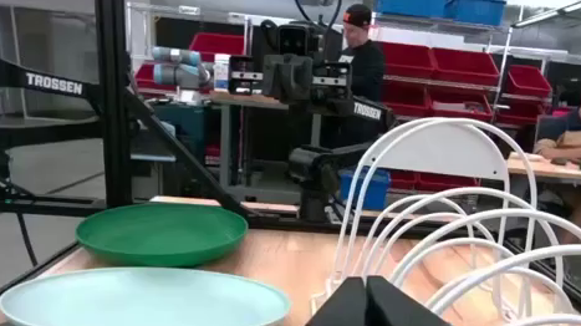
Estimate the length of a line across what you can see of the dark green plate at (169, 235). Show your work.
Physical span ~ 23.2 cm
Edges: (76, 234), (244, 234)
Span in the image = 244 - 76 = 168 px
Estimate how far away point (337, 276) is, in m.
0.582
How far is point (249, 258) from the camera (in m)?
0.614
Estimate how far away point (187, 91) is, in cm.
240.5
